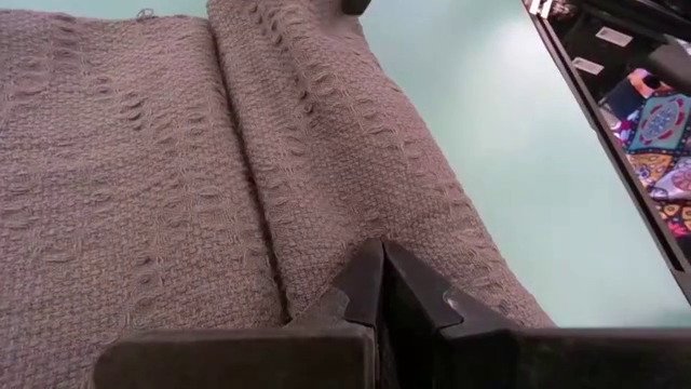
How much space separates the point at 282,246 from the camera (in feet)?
0.40

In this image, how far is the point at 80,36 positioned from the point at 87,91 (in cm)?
3.1

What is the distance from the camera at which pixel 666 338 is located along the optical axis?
0.115 ft

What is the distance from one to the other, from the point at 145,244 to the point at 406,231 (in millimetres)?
92

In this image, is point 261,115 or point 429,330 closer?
point 429,330

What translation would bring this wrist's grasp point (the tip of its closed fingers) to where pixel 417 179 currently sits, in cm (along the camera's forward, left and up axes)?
(1.3, -1.4, 2.5)

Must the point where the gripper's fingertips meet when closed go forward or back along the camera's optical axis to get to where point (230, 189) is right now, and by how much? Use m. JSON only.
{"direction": "forward", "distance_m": 0.028}

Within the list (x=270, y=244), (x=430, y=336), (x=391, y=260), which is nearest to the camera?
(x=430, y=336)

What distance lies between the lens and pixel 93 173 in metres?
0.13

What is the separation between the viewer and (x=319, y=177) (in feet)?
0.43

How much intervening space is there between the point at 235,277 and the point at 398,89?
0.10m

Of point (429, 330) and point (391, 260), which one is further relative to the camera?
point (391, 260)

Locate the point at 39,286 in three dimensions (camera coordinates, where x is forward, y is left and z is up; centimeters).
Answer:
(11.1, 9.9, -2.8)

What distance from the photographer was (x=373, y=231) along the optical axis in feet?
0.40

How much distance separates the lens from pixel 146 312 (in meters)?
0.11

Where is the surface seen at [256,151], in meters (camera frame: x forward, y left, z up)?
(0.140, 0.037, 0.018)

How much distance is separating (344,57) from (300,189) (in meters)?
0.06

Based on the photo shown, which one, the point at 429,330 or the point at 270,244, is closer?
the point at 429,330

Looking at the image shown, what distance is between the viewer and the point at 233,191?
13.8cm

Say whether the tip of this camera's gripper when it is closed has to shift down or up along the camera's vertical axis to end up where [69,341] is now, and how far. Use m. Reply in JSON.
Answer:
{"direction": "down", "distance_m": 0.025}

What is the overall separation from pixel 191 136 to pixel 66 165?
0.05 metres

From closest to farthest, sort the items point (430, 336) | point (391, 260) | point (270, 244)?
point (430, 336)
point (391, 260)
point (270, 244)

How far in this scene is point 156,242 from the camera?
0.408ft

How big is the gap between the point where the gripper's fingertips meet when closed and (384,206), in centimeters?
2.0

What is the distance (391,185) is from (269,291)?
2.22 inches

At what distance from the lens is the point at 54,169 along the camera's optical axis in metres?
0.13

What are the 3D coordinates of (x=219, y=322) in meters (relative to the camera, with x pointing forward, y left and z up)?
(0.113, 0.042, -0.040)
